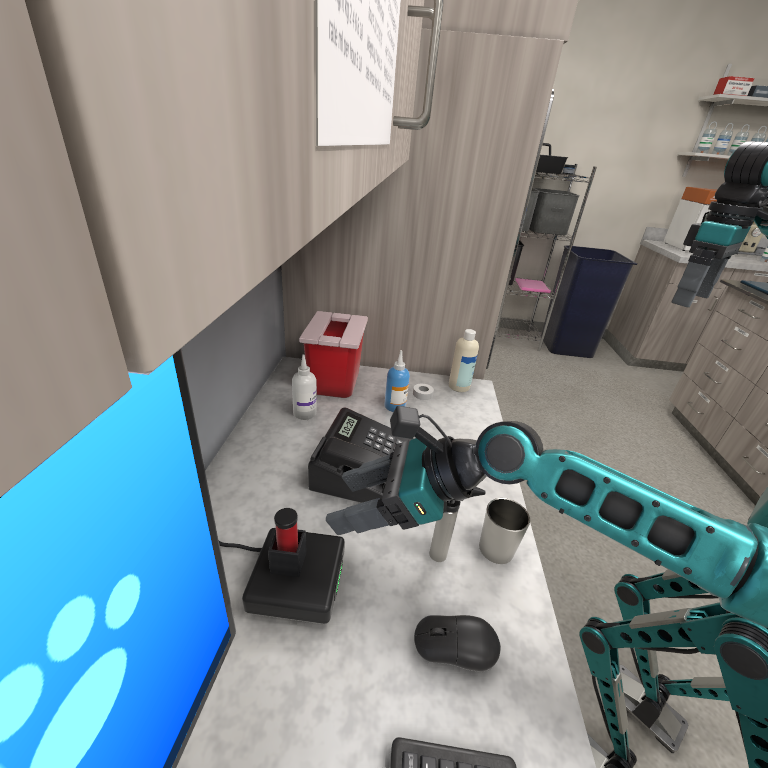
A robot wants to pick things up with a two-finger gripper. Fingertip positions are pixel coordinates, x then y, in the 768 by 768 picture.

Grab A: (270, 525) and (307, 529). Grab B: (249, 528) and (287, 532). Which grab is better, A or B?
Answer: A

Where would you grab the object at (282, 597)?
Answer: [[258, 543], [314, 525]]

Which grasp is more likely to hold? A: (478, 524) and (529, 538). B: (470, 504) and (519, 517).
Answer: A

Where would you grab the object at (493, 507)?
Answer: [[477, 515], [531, 539]]

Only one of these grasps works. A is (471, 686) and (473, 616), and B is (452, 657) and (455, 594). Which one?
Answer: A

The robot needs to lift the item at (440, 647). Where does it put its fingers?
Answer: [[456, 612], [461, 685]]

